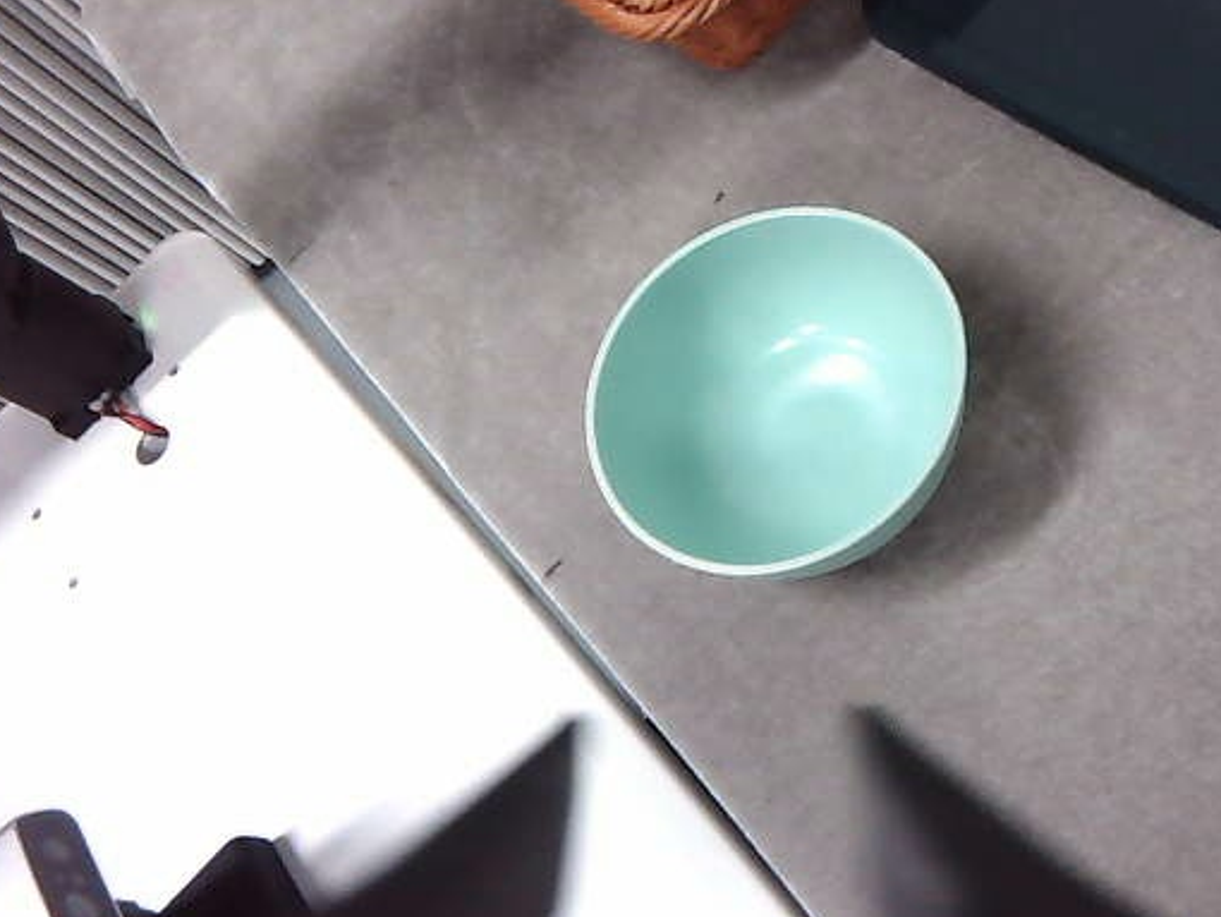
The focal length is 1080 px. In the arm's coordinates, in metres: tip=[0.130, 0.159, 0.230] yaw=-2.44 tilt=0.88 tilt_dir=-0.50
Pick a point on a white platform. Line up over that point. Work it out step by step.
White platform: at (290, 635)
Going straight down, the gripper lands at: (1020, 888)
Gap right in the picture ≈ -0.268 m
Gap up in the picture ≈ 0.100 m
Picture right, in the arm's axes = (cos(yaw), sin(yaw)) = (cos(-2.44), sin(-2.44)) = (-0.764, -0.645)
Picture up, in the arm's axes = (-sin(yaw), cos(yaw)) = (0.645, -0.764)
Move = gap right * picture right + gap up * picture up = -0.268 * (-0.764, -0.645) + 0.100 * (0.645, -0.764) = (0.269, 0.096) m
Target = tip + move = (0.130, 0.159) + (0.269, 0.096) = (0.399, 0.255) m
Distance to move = sqrt(0.269^2 + 0.096^2) = 0.286 m
Lined up already (within 0.02 m)? 0.286 >= 0.02, so no
